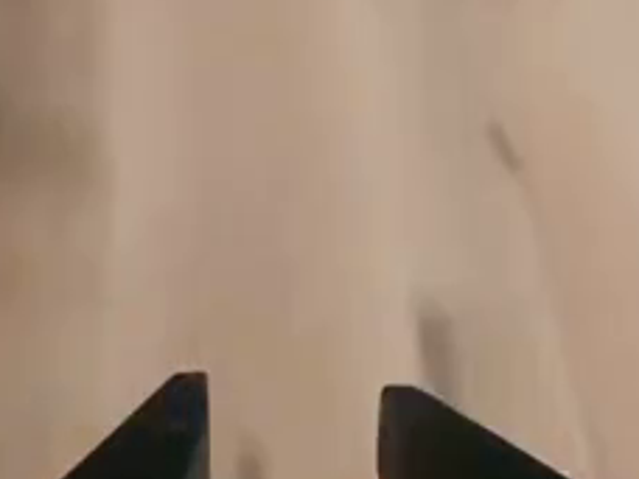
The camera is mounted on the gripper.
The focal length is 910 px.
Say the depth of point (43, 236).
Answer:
26.8 centimetres
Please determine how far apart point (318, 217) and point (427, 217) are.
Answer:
3.5 centimetres
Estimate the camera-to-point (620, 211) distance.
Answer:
30.3 centimetres
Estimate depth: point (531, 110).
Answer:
31.9 centimetres
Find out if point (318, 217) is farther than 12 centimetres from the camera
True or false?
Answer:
true
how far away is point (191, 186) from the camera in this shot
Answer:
28.5 centimetres
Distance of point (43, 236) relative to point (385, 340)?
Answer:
10.7 centimetres
